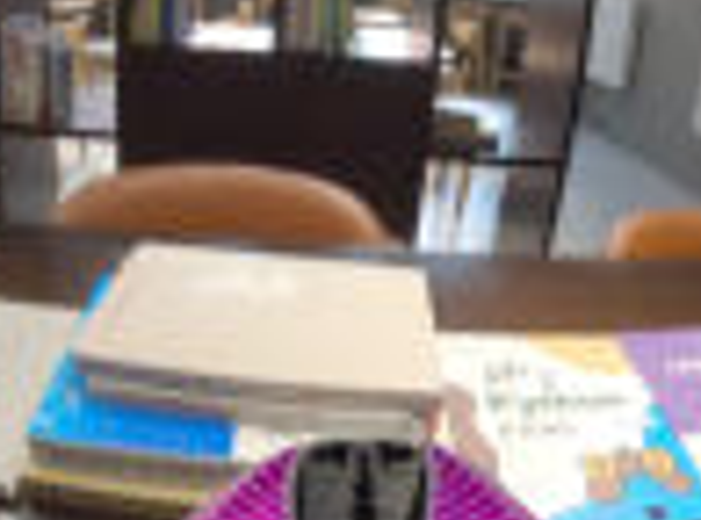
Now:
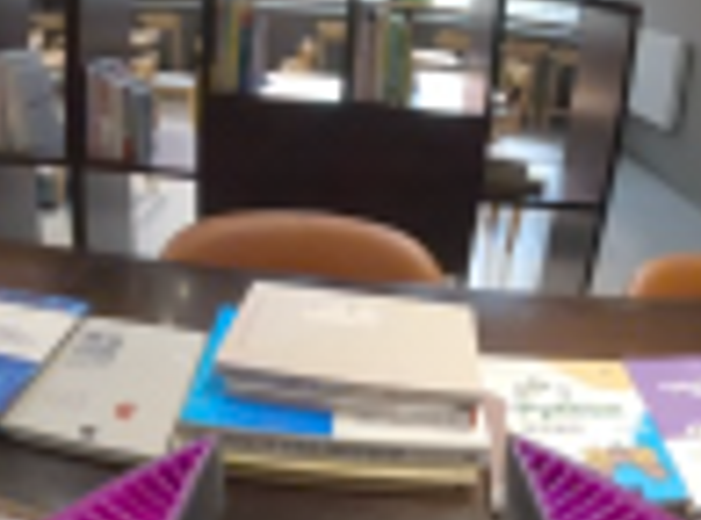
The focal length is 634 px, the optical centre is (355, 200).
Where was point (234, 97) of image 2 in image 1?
[156, 46]
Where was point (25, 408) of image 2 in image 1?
out of view
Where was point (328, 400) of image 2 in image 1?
[227, 405]
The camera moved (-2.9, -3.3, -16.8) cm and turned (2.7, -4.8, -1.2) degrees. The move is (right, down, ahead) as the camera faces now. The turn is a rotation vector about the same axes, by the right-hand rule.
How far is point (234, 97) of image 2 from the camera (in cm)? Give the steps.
In image 1: (156, 46)
Lens distortion: too large to triangulate
Estimated depth ≈ 167.5 cm
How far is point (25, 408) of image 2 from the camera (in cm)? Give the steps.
In image 1: out of view, so can't triangulate
Estimated depth ≈ 54.4 cm
